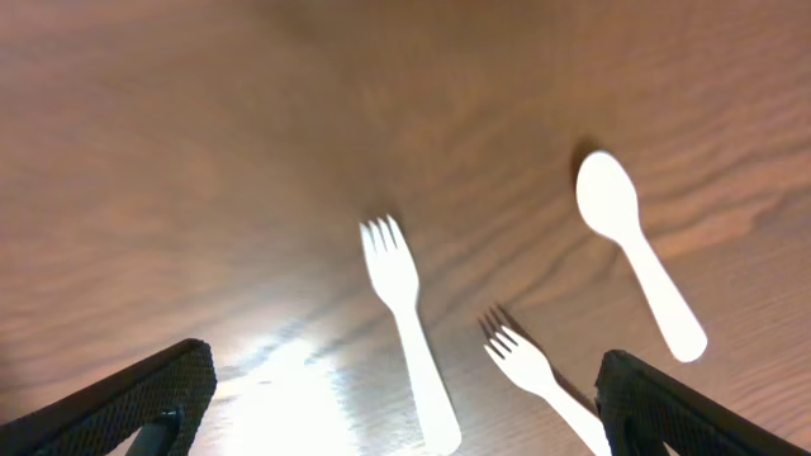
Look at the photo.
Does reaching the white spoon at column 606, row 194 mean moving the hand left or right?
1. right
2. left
1
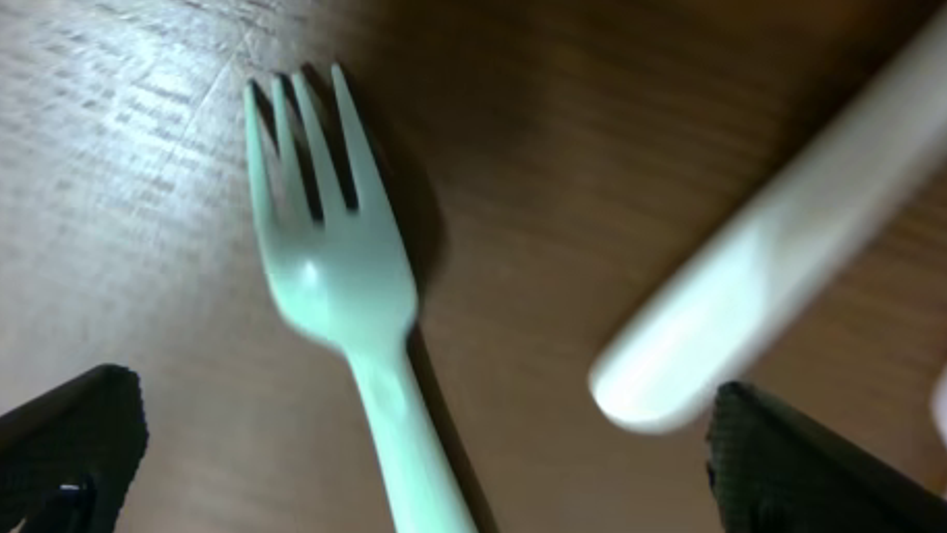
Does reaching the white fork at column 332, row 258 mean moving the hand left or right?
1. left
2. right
1
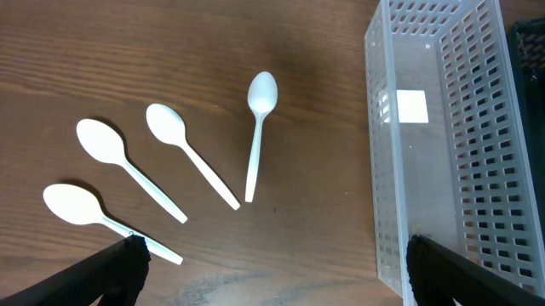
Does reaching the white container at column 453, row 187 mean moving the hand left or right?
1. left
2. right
2
